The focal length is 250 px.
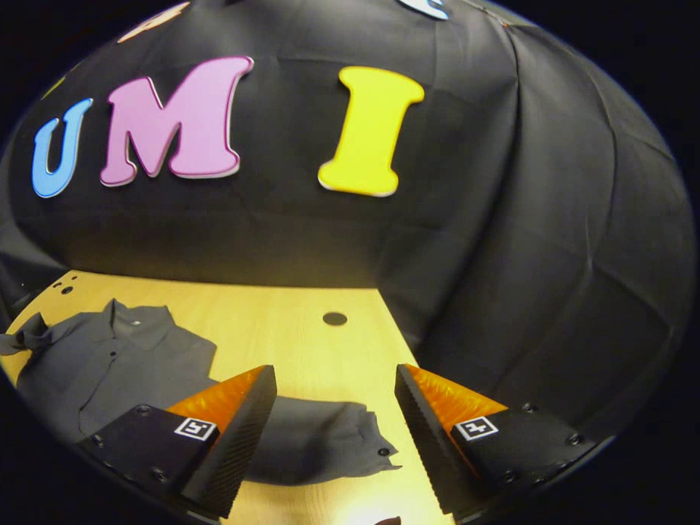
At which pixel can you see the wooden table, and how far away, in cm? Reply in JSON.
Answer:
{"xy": [278, 320], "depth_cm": 49.0}

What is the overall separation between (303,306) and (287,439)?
1.176 ft

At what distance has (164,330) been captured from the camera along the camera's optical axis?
1.201 ft

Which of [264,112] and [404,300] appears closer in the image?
[264,112]

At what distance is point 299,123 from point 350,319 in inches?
18.43

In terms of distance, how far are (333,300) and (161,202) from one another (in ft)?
1.598

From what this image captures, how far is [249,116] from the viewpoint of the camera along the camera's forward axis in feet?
1.126

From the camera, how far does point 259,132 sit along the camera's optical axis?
0.368m

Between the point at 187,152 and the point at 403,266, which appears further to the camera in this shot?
the point at 403,266

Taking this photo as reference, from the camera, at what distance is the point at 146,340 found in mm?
321

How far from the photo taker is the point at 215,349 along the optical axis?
367mm

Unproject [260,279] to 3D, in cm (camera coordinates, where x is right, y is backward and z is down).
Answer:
(-22.7, -59.2, 4.9)

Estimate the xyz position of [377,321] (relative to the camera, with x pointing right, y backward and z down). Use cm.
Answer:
(6.2, -52.8, 14.8)

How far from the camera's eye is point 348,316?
1.753ft

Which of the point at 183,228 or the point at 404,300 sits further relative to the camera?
the point at 404,300

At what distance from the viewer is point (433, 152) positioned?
1.486 ft

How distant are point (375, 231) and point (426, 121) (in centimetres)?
30.7

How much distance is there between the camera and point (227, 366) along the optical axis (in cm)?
33.7

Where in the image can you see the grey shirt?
(103, 364)
